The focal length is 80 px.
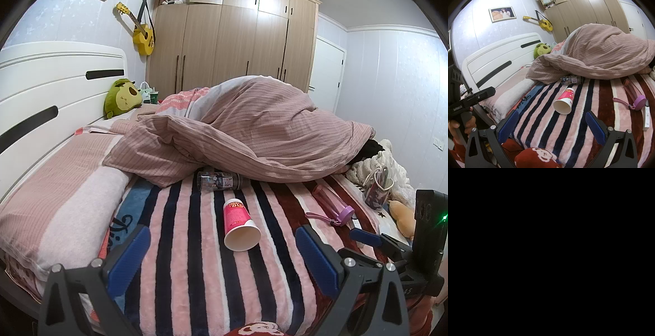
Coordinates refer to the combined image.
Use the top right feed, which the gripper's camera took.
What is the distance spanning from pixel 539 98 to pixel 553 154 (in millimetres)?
340

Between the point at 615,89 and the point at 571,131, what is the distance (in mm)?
309

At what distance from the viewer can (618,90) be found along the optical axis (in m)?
0.307

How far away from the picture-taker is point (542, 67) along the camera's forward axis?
0.585 metres

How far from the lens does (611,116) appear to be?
229mm

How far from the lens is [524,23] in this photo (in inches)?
43.70

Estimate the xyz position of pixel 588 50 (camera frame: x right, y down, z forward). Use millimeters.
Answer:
(242, -241, 437)

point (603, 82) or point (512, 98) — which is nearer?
point (603, 82)

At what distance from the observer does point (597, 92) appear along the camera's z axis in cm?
36.9

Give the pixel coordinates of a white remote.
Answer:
(646, 117)

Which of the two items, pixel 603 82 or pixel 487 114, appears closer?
pixel 603 82

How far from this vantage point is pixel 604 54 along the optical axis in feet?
1.151

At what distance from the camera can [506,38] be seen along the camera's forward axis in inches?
34.89

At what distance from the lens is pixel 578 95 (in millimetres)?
413

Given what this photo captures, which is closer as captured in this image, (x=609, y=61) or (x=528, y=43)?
(x=609, y=61)

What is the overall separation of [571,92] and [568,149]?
0.255 metres

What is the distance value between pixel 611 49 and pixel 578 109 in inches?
15.05

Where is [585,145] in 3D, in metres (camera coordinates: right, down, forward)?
(0.114, 0.192, 0.197)
